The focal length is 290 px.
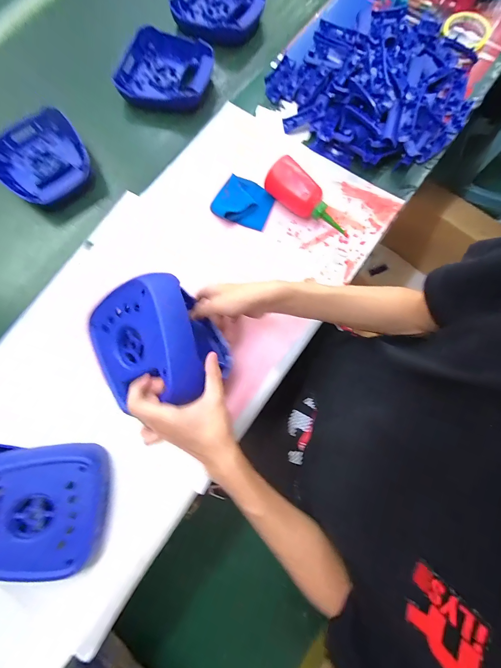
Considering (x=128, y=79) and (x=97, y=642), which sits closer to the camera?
(x=97, y=642)

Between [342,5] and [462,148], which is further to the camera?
[462,148]

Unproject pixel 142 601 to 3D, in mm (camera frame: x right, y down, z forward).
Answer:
(-405, 1005, 1105)

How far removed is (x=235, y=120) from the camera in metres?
0.586

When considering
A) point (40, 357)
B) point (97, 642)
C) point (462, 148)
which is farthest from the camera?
point (462, 148)

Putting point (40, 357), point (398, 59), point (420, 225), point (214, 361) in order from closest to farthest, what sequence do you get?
1. point (214, 361)
2. point (40, 357)
3. point (398, 59)
4. point (420, 225)

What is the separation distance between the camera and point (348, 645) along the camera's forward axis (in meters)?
0.266

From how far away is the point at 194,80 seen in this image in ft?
1.895

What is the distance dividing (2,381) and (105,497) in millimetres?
271

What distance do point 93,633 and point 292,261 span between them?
0.619 m

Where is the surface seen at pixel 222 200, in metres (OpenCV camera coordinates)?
(-0.050, -0.237, 0.524)

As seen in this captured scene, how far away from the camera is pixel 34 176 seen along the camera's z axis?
55.8 cm

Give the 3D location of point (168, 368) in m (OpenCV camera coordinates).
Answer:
(-0.094, 0.040, 0.337)

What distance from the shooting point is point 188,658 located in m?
1.064

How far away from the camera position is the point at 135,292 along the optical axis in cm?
36.0

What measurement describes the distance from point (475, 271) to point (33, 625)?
0.702 meters

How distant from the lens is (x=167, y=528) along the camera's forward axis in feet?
1.400

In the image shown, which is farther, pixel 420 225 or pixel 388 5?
pixel 420 225

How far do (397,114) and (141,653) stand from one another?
1675mm

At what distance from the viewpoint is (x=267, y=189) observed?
0.527 metres

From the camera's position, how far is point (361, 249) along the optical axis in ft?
1.706

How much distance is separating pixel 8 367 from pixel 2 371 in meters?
0.010

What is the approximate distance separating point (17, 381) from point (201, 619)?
1.245m
